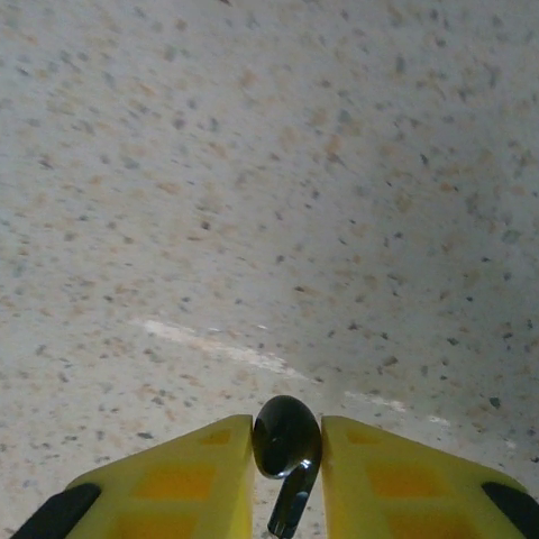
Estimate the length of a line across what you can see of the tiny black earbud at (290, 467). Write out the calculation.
True size ≈ 1.2 cm
Endpoints: (257, 467), (319, 467)
Size in the image = 319 − 257 = 62 px
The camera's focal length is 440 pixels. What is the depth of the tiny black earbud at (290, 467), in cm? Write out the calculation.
Depth = focal length × true size ÷ size in the image = 440 × 1.2 ÷ 62 = 8.5 cm
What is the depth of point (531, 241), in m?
0.095
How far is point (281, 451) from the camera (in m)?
0.080
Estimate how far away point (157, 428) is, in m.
0.137
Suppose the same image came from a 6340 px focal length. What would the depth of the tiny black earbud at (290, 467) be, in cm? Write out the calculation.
Depth = focal length × true size ÷ size in the image = 6340 × 1.2 ÷ 62 = 122.7 cm
